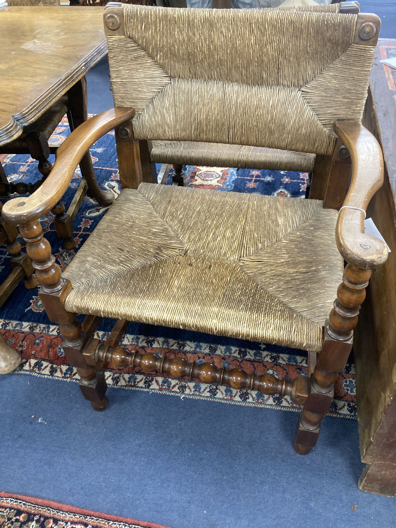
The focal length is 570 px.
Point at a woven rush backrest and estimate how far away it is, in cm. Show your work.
Pixel: (237, 74)
Opposite edges: (111, 65), (366, 84)
Apparent span = sqrt((366 - 111)**2 + (84 - 65)**2) = 256 px
True span ~ 58.5 cm
Depth = focal length * true span / apparent span = 570 * 58.5 / 256 = 130.3 cm
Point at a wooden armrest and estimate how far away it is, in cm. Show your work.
Pixel: (359, 196)
Opposite edges: (358, 122), (360, 267)
Apparent span = sqrt((360 - 358)**2 + (267 - 122)**2) = 145 px
True span ~ 26.9 cm
Depth = focal length * true span / apparent span = 570 * 26.9 / 145 = 105.7 cm
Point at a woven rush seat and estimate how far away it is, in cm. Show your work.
Pixel: (213, 263)
Opposite edges: (75, 257), (341, 272)
Apparent span = sqrt((341 - 75)**2 + (272 - 257)**2) = 266 px
True span ~ 57.0 cm
Depth = focal length * true span / apparent span = 570 * 57.0 / 266 = 122.1 cm
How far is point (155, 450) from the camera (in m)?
1.339
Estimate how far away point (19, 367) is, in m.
1.536
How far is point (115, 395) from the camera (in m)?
1.457
